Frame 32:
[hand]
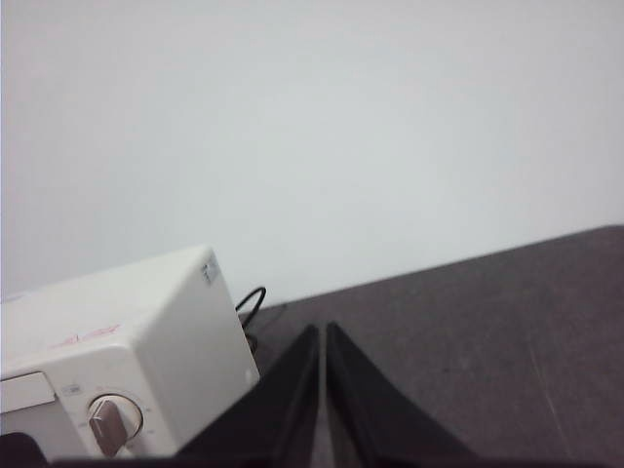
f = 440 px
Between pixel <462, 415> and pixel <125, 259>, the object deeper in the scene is pixel <125, 259>.
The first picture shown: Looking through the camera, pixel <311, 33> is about 66.5 cm away.
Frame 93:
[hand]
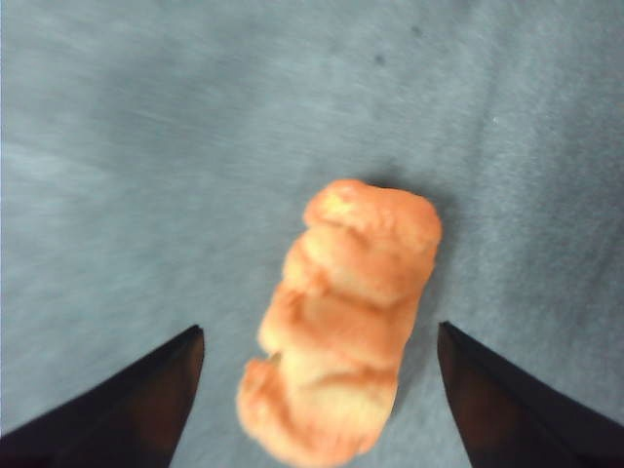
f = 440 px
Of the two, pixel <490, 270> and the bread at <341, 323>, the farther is pixel <490, 270>.
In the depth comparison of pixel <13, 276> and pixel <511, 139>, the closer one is pixel <511, 139>.
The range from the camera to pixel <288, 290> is 17.5 cm.
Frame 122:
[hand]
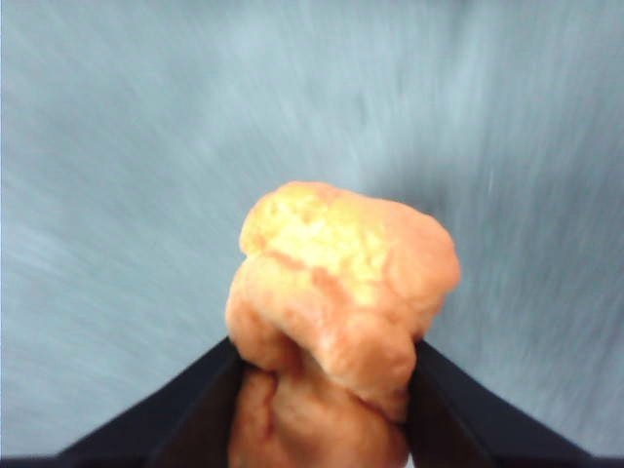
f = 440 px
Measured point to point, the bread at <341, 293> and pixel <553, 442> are 4.3 cm apart.
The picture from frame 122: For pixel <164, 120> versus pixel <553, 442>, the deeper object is pixel <164, 120>.
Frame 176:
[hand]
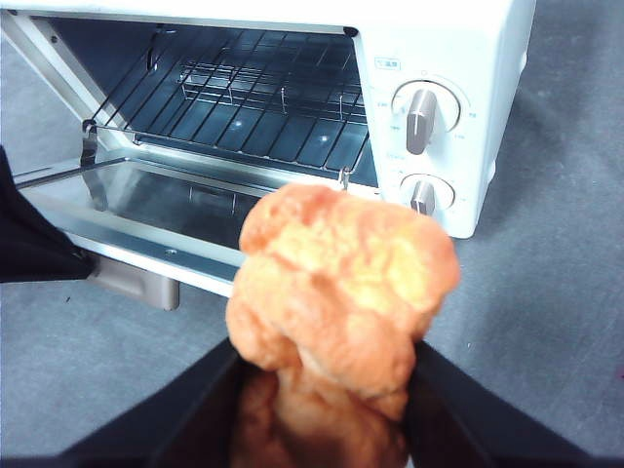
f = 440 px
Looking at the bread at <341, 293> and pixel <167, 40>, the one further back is pixel <167, 40>.
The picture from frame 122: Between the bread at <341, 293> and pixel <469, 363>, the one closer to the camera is the bread at <341, 293>.
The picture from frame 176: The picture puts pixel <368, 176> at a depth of 37.0 cm.
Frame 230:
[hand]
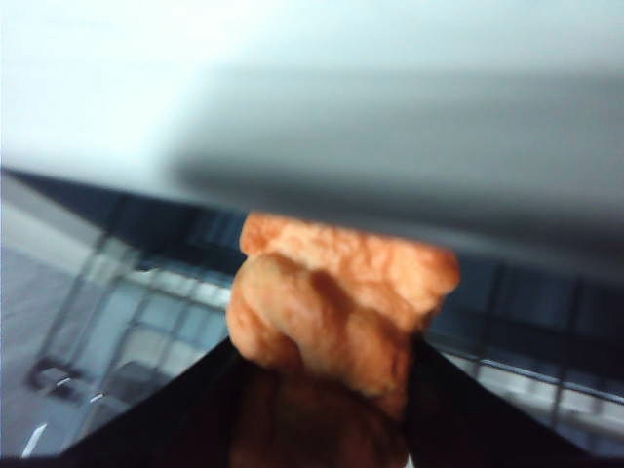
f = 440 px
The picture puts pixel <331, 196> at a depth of 8.9 cm.
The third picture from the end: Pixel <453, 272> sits 9.6 cm from the camera.
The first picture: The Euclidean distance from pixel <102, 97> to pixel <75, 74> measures 5.2 cm.
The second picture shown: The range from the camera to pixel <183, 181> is 23.0 cm.
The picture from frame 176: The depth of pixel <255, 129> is 44.7 cm.
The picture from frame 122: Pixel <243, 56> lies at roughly 21.3 cm from the camera.
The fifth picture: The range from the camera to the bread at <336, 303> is 9.9 cm.
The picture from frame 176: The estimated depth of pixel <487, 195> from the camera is 37.5 cm.
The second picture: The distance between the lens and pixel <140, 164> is 23.8 cm.
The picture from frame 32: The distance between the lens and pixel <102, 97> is 70.0 cm.
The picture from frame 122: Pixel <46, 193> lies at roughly 21.8 cm from the camera.
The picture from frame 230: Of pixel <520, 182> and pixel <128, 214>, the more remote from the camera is pixel <128, 214>.
